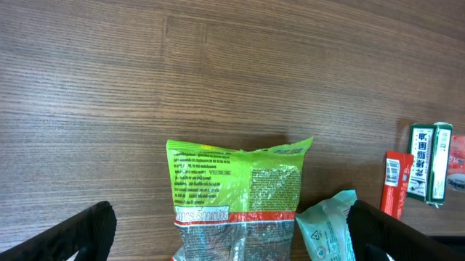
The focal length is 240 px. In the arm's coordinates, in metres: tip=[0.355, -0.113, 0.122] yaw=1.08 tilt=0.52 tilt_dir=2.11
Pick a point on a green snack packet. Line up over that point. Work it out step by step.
Green snack packet: pixel (236, 185)
Going straight down, the gripper lands at: (196, 169)
Offset right in the picture ≈ 0.036 m
Offset up in the picture ≈ -0.016 m
Picture right, in the arm's axes = (cos(yaw), sin(yaw)) = (cos(1.08), sin(1.08)) = (0.471, 0.882)
Picture up, in the arm's axes = (-sin(yaw), cos(yaw)) = (-0.882, 0.471)
Move = offset right * picture right + offset up * picture up = 0.036 * (0.471, 0.882) + (-0.016) * (-0.882, 0.471) = (0.031, 0.024) m
New position = tip + move = (0.355, -0.113) + (0.031, 0.024) = (0.386, -0.089) m
Distance to move = sqrt(0.031^2 + 0.024^2) = 0.039 m
Lined up before the move (within 0.02 m)? 0.039 >= 0.02, so no
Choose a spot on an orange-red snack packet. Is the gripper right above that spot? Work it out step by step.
Orange-red snack packet: pixel (399, 160)
Going straight down, the gripper lands at: (196, 169)
Offset right in the picture ≈ 0.256 m
Offset up in the picture ≈ -0.005 m (as if seen from straight overhead; perspective puts the point's pixel above the landing spot)
Picture right, in the arm's axes = (cos(yaw), sin(yaw)) = (cos(1.08), sin(1.08)) = (0.471, 0.882)
Picture up, in the arm's axes = (-sin(yaw), cos(yaw)) = (-0.882, 0.471)
Move = offset right * picture right + offset up * picture up = 0.256 * (0.471, 0.882) + (-0.005) * (-0.882, 0.471) = (0.125, 0.223) m
New position = tip + move = (0.355, -0.113) + (0.125, 0.223) = (0.480, 0.110) m
Distance to move = sqrt(0.125^2 + 0.223^2) = 0.256 m
Lined up (within 0.02 m)? 0.256 >= 0.02, so no
